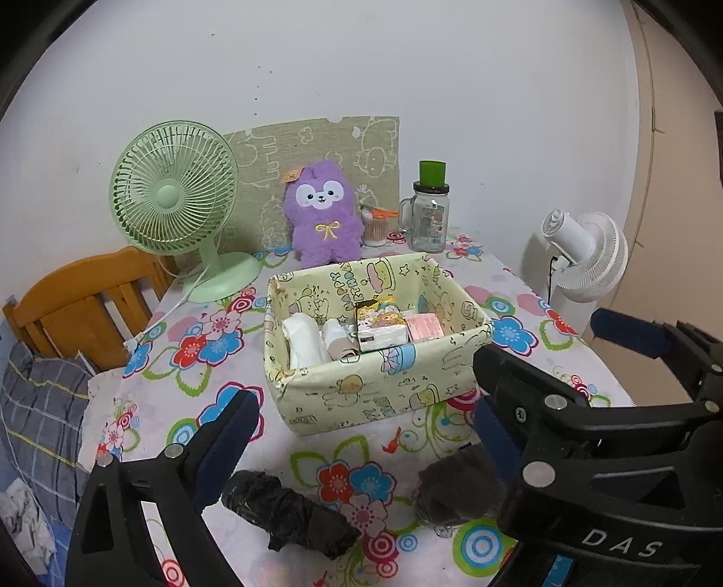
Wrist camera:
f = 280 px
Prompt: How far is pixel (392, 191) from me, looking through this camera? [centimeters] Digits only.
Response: 59.5

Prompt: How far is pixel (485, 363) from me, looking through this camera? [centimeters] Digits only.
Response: 10.1

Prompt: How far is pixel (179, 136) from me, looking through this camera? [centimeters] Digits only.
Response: 25.7

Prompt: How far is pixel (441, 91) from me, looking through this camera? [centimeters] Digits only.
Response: 46.0

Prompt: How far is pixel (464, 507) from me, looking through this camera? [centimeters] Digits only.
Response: 16.1

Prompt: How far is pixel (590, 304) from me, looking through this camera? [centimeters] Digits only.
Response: 102.2

